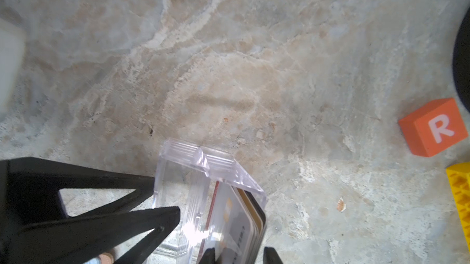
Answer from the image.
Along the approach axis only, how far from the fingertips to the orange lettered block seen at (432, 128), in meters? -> 0.061
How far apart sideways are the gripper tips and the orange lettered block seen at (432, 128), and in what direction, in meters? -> right 0.142
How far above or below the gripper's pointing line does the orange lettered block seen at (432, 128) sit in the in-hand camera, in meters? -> up 0.048
